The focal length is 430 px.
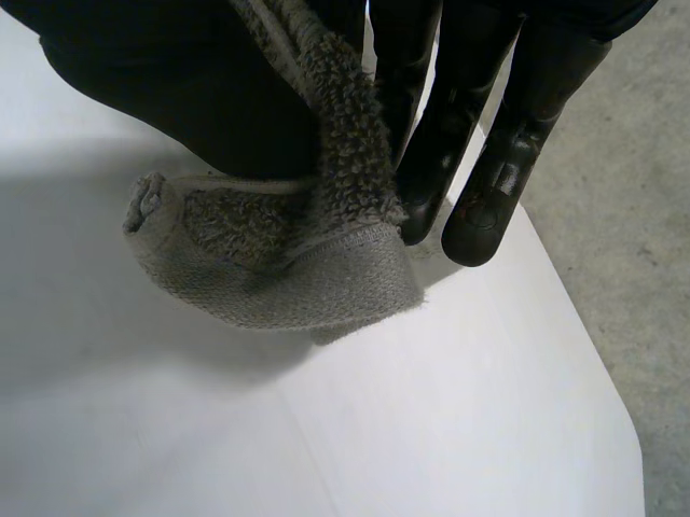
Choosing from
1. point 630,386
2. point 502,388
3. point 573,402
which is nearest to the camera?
point 502,388

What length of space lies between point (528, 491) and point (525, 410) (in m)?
0.06

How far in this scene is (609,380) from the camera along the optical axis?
583mm

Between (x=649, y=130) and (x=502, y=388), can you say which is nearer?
(x=502, y=388)

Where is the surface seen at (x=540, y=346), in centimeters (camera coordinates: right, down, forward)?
(19.7, 9.0, 41.8)

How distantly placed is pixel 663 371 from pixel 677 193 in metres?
0.24

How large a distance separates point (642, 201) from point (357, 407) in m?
0.53

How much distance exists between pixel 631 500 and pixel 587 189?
14.52 inches

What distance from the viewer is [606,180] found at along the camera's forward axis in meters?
0.55

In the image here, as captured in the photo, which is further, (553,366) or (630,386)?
(630,386)

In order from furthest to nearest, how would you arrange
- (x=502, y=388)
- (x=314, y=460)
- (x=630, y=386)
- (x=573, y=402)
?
(x=630, y=386) > (x=573, y=402) > (x=502, y=388) > (x=314, y=460)

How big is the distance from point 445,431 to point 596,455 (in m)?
0.28

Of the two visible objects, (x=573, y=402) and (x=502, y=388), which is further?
(x=573, y=402)

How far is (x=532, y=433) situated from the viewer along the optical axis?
31.7 cm

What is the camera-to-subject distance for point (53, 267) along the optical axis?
0.13 meters

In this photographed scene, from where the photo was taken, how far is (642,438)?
591 millimetres

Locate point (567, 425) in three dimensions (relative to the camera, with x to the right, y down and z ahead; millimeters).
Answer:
(205, 155, 381)

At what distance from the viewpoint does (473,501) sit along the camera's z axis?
22.7cm

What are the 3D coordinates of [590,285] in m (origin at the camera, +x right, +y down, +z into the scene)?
(0.347, 0.043, 0.588)

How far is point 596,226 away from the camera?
0.57m

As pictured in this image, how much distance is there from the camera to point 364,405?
19.7 centimetres

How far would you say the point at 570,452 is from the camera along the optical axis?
0.36m

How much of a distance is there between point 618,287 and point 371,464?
0.53 metres
